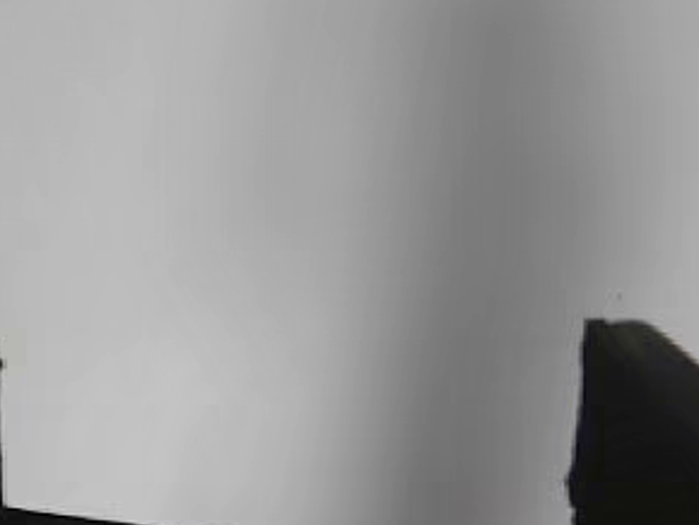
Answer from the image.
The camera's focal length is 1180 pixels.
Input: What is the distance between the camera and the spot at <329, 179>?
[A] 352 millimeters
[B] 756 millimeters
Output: A
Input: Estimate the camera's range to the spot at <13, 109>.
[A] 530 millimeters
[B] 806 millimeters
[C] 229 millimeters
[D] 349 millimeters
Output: D
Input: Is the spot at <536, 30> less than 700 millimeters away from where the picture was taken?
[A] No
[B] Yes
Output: B
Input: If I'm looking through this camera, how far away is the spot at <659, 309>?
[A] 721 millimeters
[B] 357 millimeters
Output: B
